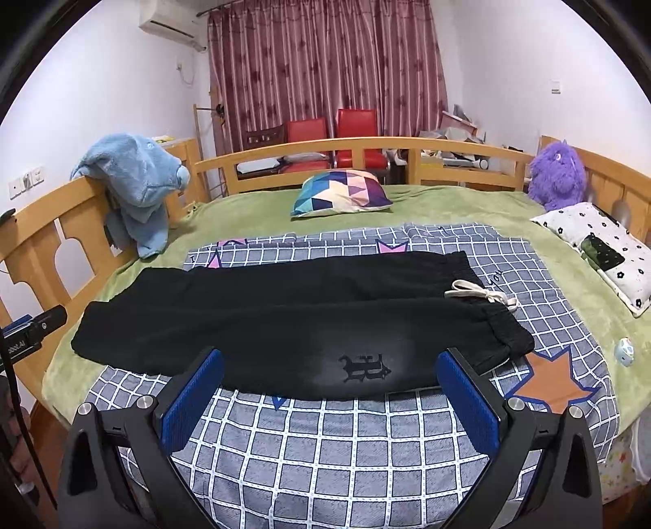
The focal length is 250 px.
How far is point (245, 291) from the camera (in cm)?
52.9
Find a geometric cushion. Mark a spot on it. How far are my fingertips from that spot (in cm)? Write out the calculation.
Where the fingertips would meet: at (332, 346), depth: about 12.9 cm
Geometric cushion: at (341, 197), depth: about 88.2 cm
Forward = object depth - fingertip depth = 88.2 - 12.9 = 75.3 cm
Right of the fingertips: about 3.8 cm
Down from the fingertips: about -32.5 cm
Total distance = sqrt(forward^2 + right^2 + down^2) = sqrt(75.3^2 + 3.8^2 + (-32.5)^2) = 82.1 cm
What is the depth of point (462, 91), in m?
1.808
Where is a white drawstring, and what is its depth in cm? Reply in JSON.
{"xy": [479, 293], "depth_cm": 40.5}
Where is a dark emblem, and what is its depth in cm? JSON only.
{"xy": [364, 366], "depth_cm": 34.0}
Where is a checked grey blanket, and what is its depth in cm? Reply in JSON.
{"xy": [346, 439], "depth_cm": 25.9}
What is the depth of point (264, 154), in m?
1.091
